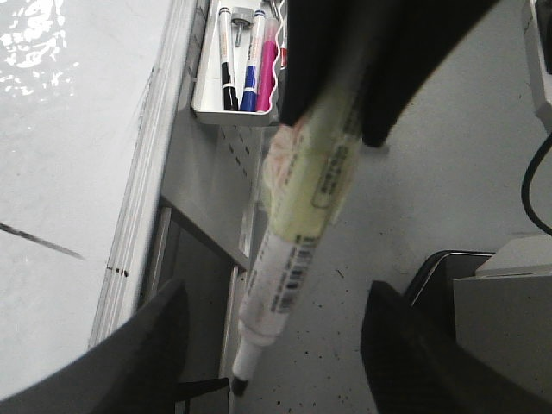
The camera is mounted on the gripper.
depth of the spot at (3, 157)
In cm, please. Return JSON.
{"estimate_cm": 21}

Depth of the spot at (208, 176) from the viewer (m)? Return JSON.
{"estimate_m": 0.48}

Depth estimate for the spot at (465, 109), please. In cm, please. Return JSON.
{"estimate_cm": 118}

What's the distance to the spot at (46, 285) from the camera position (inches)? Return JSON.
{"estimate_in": 8}

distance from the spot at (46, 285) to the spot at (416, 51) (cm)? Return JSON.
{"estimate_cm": 20}

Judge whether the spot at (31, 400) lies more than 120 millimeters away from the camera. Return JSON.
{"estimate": false}

